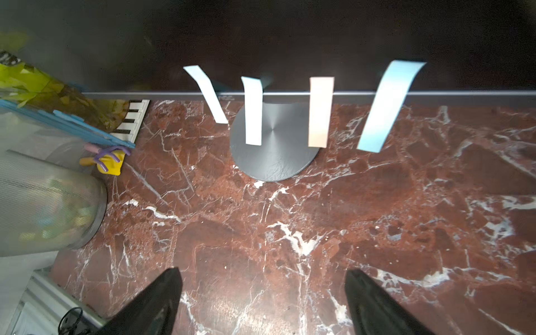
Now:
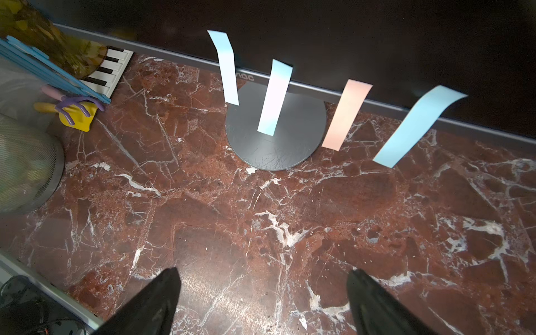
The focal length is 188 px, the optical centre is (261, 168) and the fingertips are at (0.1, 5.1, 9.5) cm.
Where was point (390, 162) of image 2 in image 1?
[375, 147]
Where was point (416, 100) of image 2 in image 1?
[379, 80]
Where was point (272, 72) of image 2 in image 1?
[245, 88]
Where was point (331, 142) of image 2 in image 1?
[316, 140]
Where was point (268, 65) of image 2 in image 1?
[240, 82]
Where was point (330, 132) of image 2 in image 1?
[312, 131]
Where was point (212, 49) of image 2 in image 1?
[194, 82]
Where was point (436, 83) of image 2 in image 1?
[392, 60]
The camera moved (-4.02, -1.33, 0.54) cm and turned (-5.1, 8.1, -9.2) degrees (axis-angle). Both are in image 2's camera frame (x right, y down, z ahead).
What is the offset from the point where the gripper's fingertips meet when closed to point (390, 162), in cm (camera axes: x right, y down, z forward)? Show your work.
In image 1: (375, 147)
Lens distortion: small
Without the rotation = (375, 147) rotated by (5.1, -8.1, 9.2) degrees = (345, 147)
Parallax in x = 345 - 390 = -45 px
Pixels from centre = 345 - 261 = 84 px
Depth = (focal length * move right - pixels from centre * move ahead) / parallax = (188 * (-4.02) - 84 * 0.54) / (-45) = (-755.76 - 45.36) / (-45) = -801.12 / (-45) = 17.8 cm
Right of the camera = (x - centre x) * depth / focal length = (390 - 261) * 17.8 / 188 = 12.2 cm
Down from the camera = (y - centre y) * depth / focal length = (162 - 168) * 17.8 / 188 = -0.6 cm
From the fingertips = (right, down, depth) - fingertips = (12.2, -0.6, 17.8) - (0.1, 5.1, 9.5) = (12.1, -5.7, 8.3) cm
Between the fingers? no
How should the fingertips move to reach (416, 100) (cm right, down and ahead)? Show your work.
In image 1: (379, 80)
Lens distortion: small
Without the rotation = (379, 80) rotated by (5.1, -8.1, 9.2) degrees = (362, 84)
Parallax in x = 362 - 416 = -54 px
Pixels from centre = 362 - 261 = 101 px
Depth = (focal length * move right - pixels from centre * move ahead) / parallax = (188 * (-4.02) - 101 * 0.54) / (-54) = (-755.76 - 54.54) / (-54) = -810.3 / (-54) = 15.0 cm
Right of the camera ≈ 12.3 cm
Down from the camera ≈ -5.1 cm
From the fingertips = (right, down, depth) - fingertips = (12.3, -5.1, 15.0) - (0.1, 5.1, 9.5) = (12.2, -10.2, 5.5) cm
Between the fingers? no
